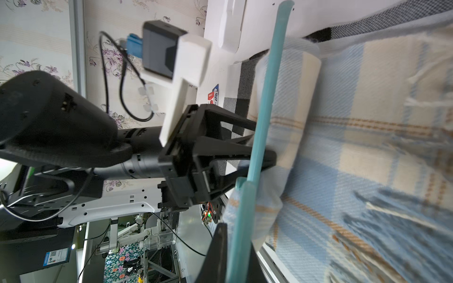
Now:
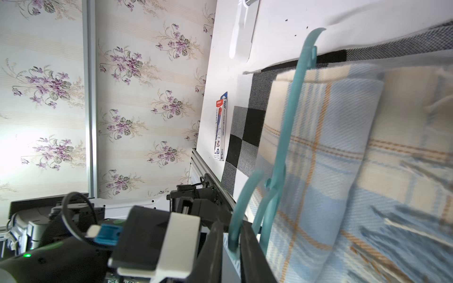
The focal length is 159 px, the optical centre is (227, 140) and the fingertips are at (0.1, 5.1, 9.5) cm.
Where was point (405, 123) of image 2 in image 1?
[387, 99]
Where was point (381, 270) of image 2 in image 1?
[362, 258]
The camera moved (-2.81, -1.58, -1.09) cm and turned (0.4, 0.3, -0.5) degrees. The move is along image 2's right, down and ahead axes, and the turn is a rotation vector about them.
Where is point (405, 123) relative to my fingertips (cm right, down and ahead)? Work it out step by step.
Match in image 1: (387, 99)
Lens distortion: small
Corrected for the turn = (387, 99) rotated by (-0.4, -0.3, 0.5) degrees = (385, 102)
Disparity in y = 102 − 123 = -21 px
Pixels from centre = 102 − 140 = -38 px
Depth = (focal length × move down − pixels from centre × move ahead) ÷ disparity = (159 × (-1.58) − (-38) × (-1.09)) ÷ (-21) = (-251.22 − 41.42) ÷ (-21) = -292.64 ÷ (-21) = 13.9 cm
Right of the camera = (x − centre x) × depth ÷ focal length = (405 − 227) × 13.9 ÷ 159 = 15.6 cm
Down from the camera = (y − centre y) × depth ÷ focal length = (123 − 140) × 13.9 ÷ 159 = -1.5 cm
From the fingertips = (right, down, depth) − fingertips = (15.6, -1.5, 13.9) − (0.1, 5.1, 9.5) = (15.5, -6.6, 4.4) cm
Is that point where the fingertips would close? no
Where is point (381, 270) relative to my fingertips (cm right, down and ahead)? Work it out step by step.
Match in image 1: (362, 258)
Lens distortion: small
Corrected for the turn = (362, 258) rotated by (-0.4, -0.3, 0.5) degrees = (360, 260)
Disparity in x = 360 − 381 = -21 px
Pixels from centre = 360 − 227 = 133 px
Depth = (focal length × move right − pixels from centre × move ahead) ÷ disparity = (159 × (-2.81) − 133 × (-1.09)) ÷ (-21) = (-446.79 − (-144.97)) ÷ (-21) = -301.82 ÷ (-21) = 14.4 cm
Right of the camera ≈ 13.9 cm
Down from the camera ≈ 11.0 cm
From the fingertips = (right, down, depth) − fingertips = (13.9, 11.0, 14.4) − (0.1, 5.1, 9.5) = (13.8, 5.9, 4.9) cm
Is that point where the fingertips would close? no
